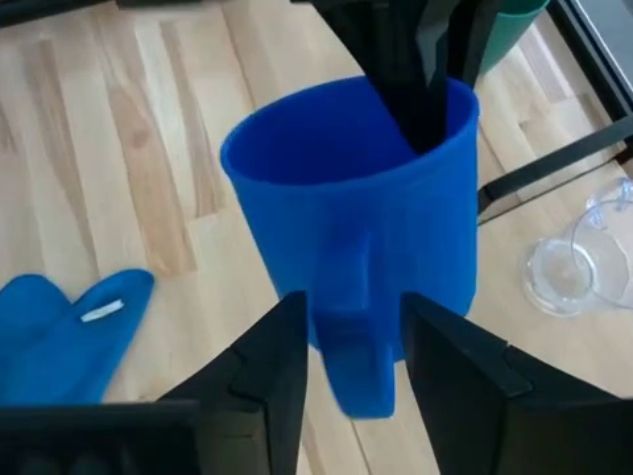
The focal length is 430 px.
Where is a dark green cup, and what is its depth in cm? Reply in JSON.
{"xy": [503, 37], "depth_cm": 38.6}
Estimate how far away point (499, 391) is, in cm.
6.2
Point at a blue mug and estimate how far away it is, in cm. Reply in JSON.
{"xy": [359, 209], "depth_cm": 11.2}
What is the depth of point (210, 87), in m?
0.45
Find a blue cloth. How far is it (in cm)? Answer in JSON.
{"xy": [33, 358], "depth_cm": 35.1}
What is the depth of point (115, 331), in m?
0.37
